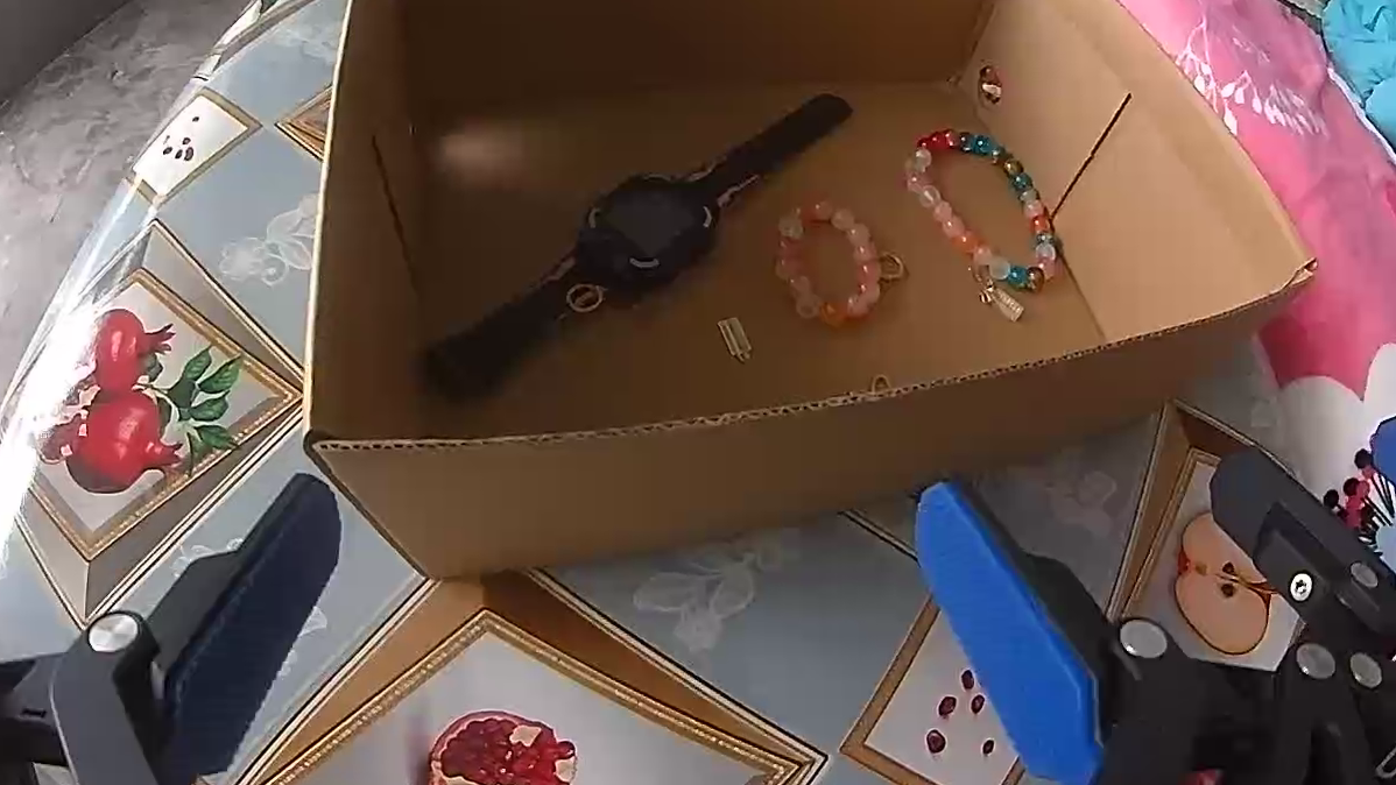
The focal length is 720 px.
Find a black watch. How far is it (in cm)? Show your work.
Location: (643, 239)
Endpoints: (602, 196), (668, 285)
Apparent span = sqrt((668 - 602)^2 + (285 - 196)^2) = 111 px
Physical span ≈ 4.9 cm
Depth = focal length * physical span / apparent span = 720 * 4.9 / 111 = 31.8 cm
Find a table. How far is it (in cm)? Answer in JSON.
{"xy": [501, 671], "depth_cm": 18.3}
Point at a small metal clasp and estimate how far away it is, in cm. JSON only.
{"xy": [738, 337], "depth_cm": 28.3}
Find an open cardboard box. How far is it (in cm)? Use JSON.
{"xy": [735, 473], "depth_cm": 15.5}
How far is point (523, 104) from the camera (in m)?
0.349
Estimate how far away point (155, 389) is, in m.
0.223
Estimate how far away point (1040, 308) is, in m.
0.294
